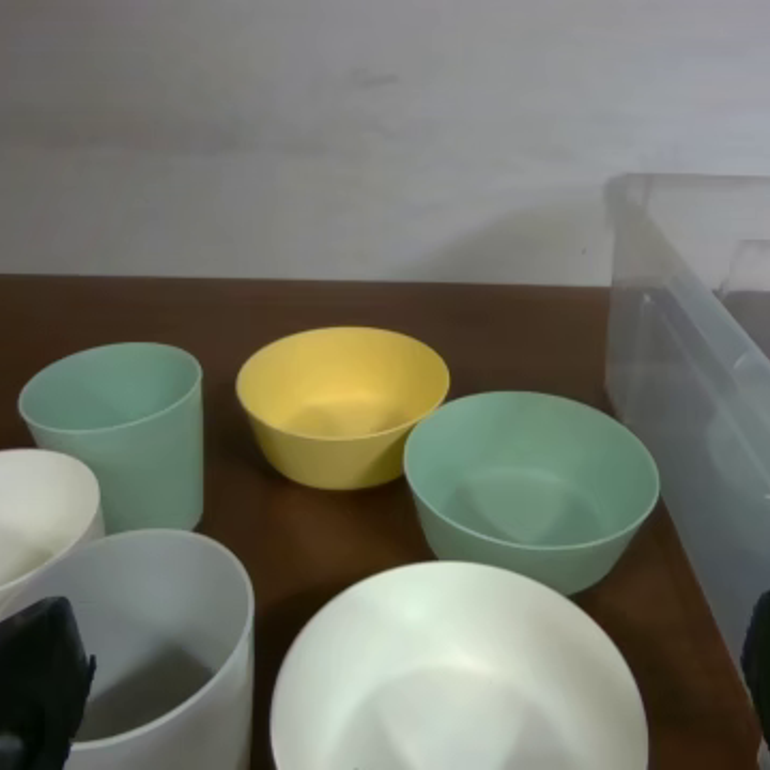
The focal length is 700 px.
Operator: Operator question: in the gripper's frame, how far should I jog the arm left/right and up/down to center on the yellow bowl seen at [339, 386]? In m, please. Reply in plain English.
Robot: To center the yellow bowl seen at [339, 386] on the tool axis, the gripper moves 0.05 metres left and 0.12 metres down.
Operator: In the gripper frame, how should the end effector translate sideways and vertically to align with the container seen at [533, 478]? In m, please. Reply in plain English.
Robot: The alignment correction needed for the container seen at [533, 478] in the end effector's frame is 0.06 metres right and 0.14 metres down.
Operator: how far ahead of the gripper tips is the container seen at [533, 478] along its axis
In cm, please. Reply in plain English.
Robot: Depth-wise, along the approach, the container seen at [533, 478] lies in front of the fingers by 26 centimetres.
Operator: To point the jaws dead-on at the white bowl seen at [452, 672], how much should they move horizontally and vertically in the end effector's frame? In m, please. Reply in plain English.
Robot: To center the white bowl seen at [452, 672] on the tool axis, the gripper moves 0.01 metres right and 0.15 metres down.
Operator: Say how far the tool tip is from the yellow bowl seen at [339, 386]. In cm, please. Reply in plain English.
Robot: The separation between the fingertips and the yellow bowl seen at [339, 386] measures 36 centimetres.
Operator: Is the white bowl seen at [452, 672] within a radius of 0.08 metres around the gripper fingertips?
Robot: No.
